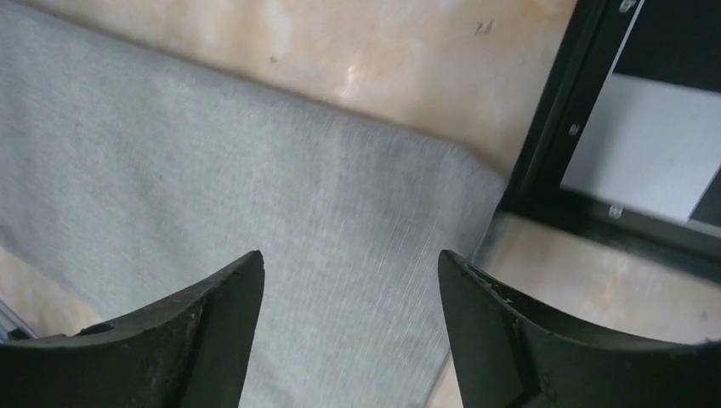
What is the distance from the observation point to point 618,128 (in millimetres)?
111

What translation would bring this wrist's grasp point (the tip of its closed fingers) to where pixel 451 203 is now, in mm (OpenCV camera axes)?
(44, -22, 13)

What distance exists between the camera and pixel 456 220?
163 millimetres

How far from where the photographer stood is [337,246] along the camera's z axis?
19.7 centimetres

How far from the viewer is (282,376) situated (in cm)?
24.7

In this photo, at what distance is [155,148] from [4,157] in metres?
0.23

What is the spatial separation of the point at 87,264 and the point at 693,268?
41.5 cm

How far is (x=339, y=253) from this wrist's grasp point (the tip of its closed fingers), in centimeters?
4.9

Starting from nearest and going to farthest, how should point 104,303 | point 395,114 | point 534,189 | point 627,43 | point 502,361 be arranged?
point 502,361, point 627,43, point 534,189, point 395,114, point 104,303

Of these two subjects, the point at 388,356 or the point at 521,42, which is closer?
the point at 521,42

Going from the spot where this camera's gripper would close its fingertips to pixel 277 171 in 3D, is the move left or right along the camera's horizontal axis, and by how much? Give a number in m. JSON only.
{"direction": "left", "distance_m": 0.041}

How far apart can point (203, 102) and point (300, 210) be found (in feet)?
0.28

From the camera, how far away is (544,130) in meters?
0.12

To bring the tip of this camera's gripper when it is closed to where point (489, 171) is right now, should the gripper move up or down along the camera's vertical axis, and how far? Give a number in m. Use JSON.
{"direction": "up", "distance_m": 0.035}

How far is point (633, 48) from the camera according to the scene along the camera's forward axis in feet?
0.34

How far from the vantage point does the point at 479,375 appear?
0.330 ft

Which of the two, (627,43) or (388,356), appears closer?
(627,43)

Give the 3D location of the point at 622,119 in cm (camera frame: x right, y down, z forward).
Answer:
(7.9, -2.6, 11.0)

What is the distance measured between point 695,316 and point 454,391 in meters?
0.11

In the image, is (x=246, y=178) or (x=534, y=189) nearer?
(x=534, y=189)

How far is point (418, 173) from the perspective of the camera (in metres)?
0.16

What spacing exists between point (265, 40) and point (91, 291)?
1.007 feet

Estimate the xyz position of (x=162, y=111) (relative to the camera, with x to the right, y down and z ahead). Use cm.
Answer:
(-12.4, -5.9, 22.9)

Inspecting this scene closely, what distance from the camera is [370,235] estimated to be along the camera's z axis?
0.19m

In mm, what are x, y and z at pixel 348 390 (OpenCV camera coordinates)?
(-8, 112, 223)

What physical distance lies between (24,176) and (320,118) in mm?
335

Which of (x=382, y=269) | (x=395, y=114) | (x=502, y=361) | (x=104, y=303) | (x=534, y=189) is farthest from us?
(x=104, y=303)
